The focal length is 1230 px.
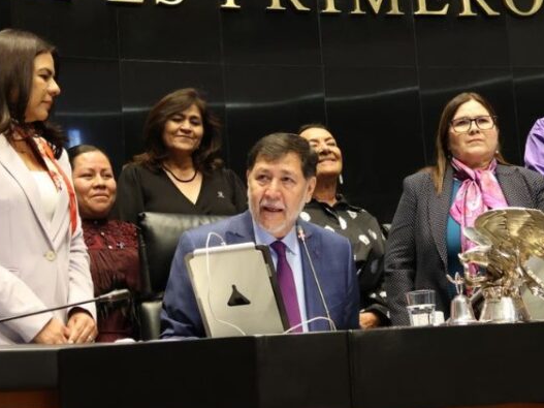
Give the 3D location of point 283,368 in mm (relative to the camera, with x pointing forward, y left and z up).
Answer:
(1972, -18, -261)

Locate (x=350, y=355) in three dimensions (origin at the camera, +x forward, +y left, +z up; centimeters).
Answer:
(203, -13, -25)

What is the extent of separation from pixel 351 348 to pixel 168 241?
5.73ft

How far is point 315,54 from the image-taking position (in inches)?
241

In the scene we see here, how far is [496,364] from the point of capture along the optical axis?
2.11 m

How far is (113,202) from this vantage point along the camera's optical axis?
390 centimetres

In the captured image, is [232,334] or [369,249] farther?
[369,249]

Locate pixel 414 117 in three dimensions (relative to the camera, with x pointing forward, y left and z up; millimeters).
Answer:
(6240, -721, 439)

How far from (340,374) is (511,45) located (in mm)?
4745

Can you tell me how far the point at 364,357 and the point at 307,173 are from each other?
3.10ft

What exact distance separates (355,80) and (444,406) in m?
4.22

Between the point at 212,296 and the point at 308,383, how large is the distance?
16.3 inches

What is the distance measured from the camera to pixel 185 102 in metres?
4.01

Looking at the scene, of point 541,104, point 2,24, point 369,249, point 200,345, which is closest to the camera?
point 200,345

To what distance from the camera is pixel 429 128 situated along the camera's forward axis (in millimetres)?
6237

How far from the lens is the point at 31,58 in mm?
2874

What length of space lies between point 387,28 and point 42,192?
3721 millimetres

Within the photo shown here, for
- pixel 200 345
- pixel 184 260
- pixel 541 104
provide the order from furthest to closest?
1. pixel 541 104
2. pixel 184 260
3. pixel 200 345

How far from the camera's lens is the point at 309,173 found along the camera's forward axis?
9.61 feet

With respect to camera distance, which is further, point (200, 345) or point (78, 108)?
point (78, 108)

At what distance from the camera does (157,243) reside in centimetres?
371

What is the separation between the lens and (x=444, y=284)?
10.7 feet

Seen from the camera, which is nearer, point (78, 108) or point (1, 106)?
point (1, 106)
